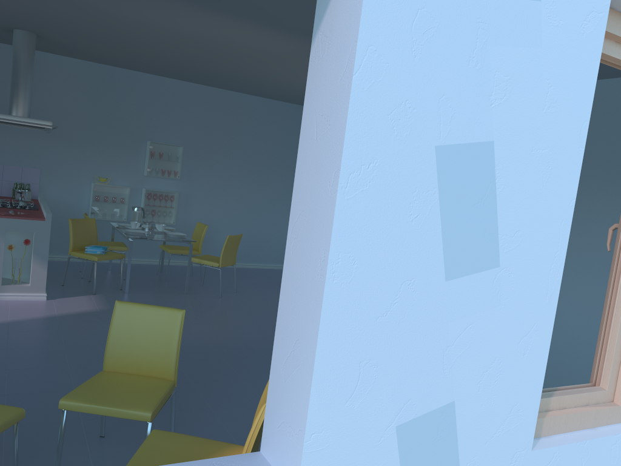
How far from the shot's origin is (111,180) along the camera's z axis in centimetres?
694

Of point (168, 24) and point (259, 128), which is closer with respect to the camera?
point (168, 24)

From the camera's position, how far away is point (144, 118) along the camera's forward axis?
7020 mm

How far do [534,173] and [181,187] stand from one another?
21.2 ft

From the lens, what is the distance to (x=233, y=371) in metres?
3.79

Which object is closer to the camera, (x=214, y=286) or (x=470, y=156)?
(x=470, y=156)

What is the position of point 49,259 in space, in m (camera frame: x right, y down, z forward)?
(-3.26, 0.33, 6.71)

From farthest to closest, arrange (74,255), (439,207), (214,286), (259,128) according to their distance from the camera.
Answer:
1. (259,128)
2. (214,286)
3. (74,255)
4. (439,207)

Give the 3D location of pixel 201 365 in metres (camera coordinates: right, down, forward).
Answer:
(-0.77, 0.94, 3.83)

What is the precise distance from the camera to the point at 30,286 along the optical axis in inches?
192

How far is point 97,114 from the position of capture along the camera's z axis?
22.1ft

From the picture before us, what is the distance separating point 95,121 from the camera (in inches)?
266

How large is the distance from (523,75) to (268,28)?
3137 mm

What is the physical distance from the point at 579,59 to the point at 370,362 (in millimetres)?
946

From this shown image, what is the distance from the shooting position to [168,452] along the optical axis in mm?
1908

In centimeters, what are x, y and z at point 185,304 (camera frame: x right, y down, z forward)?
(-126, 72, 546)

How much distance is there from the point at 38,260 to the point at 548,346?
4607 mm

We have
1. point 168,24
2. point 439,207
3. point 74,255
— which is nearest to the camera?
point 439,207

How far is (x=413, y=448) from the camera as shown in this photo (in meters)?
1.31

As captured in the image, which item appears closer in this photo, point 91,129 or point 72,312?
point 72,312

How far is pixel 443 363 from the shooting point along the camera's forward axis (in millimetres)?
1316

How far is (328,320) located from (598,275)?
11.7 feet

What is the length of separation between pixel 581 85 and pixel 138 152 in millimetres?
6408
